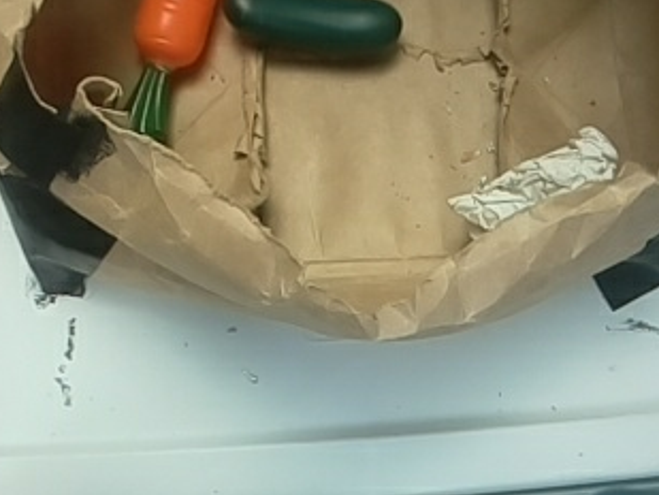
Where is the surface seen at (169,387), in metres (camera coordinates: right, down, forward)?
(-0.065, 0.057, 0.283)

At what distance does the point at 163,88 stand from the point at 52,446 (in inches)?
6.08

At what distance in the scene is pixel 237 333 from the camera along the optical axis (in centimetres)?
28.8

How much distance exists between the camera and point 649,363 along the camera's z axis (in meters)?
0.296

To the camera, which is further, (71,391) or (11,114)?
(71,391)

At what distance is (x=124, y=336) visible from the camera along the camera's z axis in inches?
11.26

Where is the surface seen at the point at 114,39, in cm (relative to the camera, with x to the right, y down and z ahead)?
(-9.2, -9.0, 30.4)

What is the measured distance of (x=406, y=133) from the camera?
306 millimetres

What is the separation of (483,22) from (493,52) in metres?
0.020

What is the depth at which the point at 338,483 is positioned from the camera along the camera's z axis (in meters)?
0.280

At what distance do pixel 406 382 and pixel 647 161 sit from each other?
136 mm

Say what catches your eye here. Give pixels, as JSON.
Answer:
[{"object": "white paper", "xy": [542, 180]}]

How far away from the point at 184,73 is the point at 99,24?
4.5 centimetres

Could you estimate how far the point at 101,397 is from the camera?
28.1 centimetres

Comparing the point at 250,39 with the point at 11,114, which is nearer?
the point at 11,114

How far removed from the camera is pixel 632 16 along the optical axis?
0.307 meters

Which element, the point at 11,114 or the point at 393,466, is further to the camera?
the point at 393,466

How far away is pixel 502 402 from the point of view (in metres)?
0.289
